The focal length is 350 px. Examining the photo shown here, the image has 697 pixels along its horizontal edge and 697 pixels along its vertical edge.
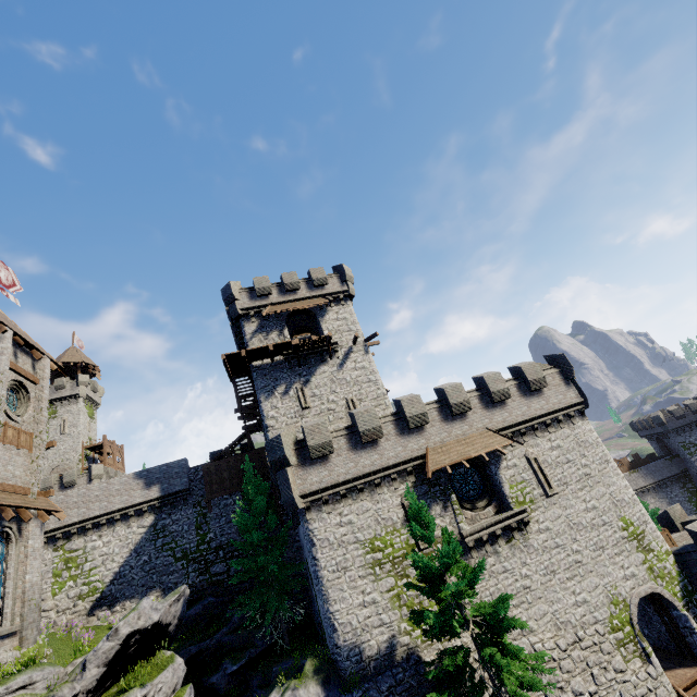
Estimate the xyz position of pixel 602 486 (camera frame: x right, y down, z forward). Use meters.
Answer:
(15.48, 8.39, 21.22)

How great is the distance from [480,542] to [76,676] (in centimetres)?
1901

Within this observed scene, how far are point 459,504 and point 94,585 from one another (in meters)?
27.2

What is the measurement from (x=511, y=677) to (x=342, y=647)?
283 inches

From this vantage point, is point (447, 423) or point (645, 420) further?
point (645, 420)

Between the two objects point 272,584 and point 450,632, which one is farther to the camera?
point 272,584

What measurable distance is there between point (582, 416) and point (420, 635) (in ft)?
54.6

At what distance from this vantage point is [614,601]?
18297 mm

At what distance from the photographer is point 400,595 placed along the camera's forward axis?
17.1 metres

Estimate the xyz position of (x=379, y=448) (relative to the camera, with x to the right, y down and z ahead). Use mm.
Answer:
(1777, 5705, 19953)

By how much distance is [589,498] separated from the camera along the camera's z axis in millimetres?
20750

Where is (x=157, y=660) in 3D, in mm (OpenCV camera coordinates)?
(-9178, 14982, 16734)

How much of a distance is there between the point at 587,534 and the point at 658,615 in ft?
19.1

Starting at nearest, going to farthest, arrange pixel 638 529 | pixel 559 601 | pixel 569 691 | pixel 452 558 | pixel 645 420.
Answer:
pixel 452 558
pixel 569 691
pixel 559 601
pixel 638 529
pixel 645 420

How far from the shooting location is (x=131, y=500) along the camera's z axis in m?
28.3

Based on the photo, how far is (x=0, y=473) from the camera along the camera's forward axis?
16344 millimetres

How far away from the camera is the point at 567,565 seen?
18.8 meters

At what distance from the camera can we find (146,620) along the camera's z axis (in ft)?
54.5

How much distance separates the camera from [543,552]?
18938 mm

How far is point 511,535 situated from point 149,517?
26.9 m

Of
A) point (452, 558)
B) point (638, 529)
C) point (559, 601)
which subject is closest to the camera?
point (452, 558)

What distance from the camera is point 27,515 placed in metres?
16.7

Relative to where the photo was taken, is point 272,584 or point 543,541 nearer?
point 543,541
